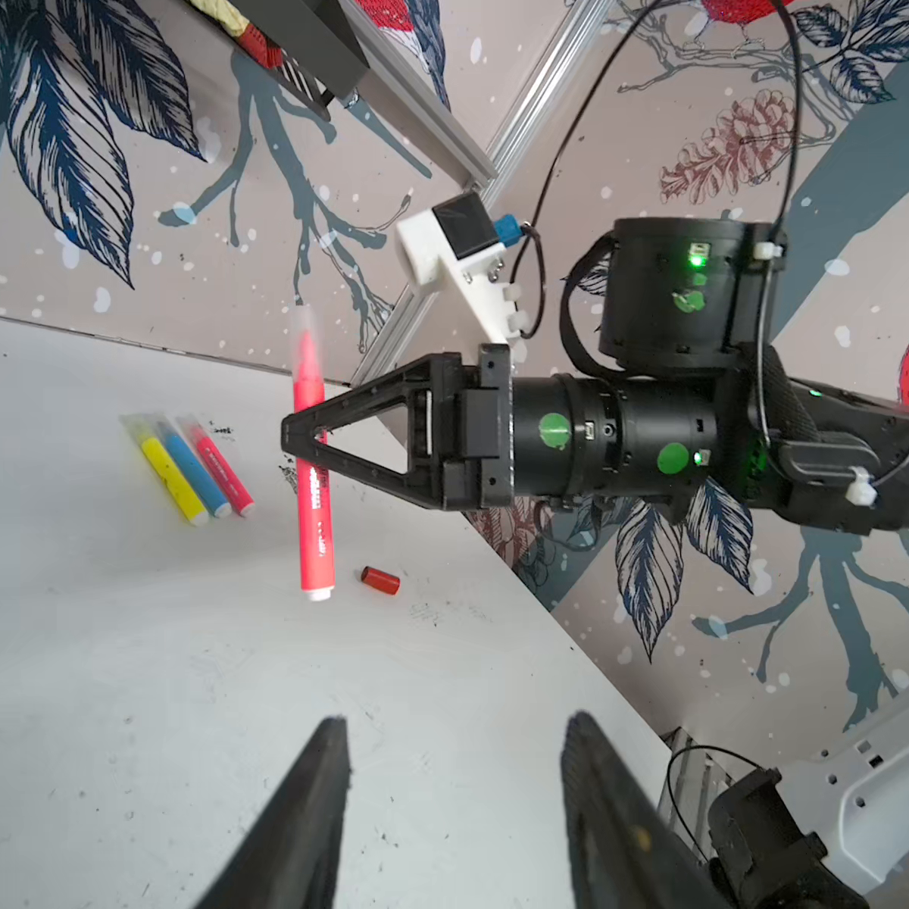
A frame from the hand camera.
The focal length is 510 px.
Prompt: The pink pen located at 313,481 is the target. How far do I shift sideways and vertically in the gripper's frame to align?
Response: Left 65 mm and down 38 mm.

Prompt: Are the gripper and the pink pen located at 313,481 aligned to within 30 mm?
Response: No.

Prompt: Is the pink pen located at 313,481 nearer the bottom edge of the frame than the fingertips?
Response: No.

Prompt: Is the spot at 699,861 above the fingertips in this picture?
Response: No.

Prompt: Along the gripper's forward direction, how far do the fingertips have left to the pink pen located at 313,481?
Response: 152 mm.

